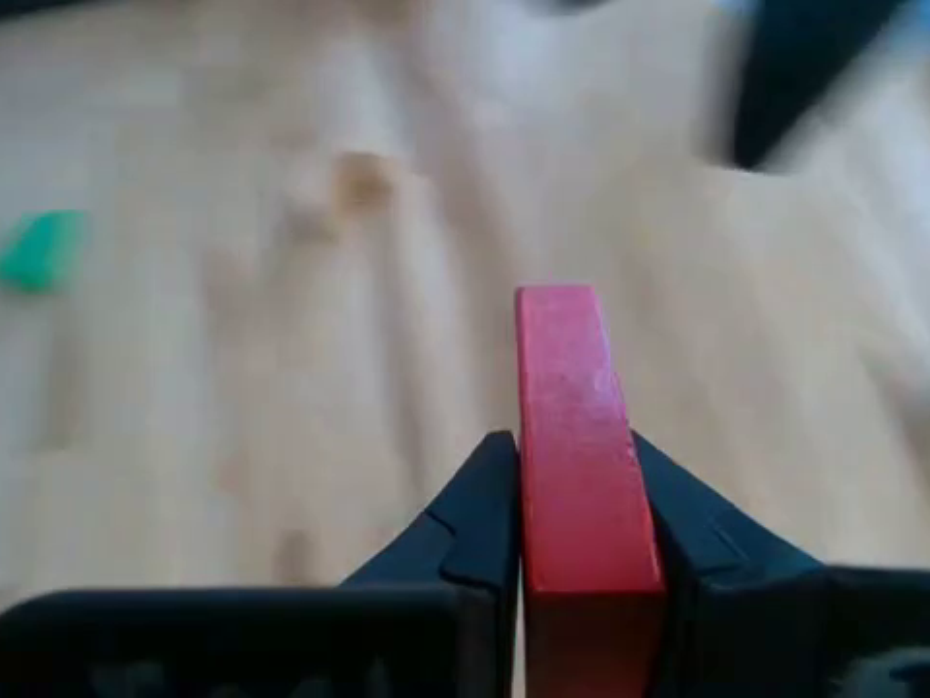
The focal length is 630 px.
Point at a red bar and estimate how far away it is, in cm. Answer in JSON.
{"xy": [595, 594], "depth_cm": 6.6}
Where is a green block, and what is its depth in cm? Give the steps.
Location: (31, 264)
Edge pixels: (13, 240), (74, 259)
Size in pixels = √((74 - 13)² + (259 - 240)²) = 64 px
Actual size ≈ 4.1 cm
Distance from the camera = focal length · actual size / size in pixels = 630 · 4.1 / 64 = 40.4 cm
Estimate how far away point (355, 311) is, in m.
0.380
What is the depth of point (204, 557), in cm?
33.6
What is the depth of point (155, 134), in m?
0.435
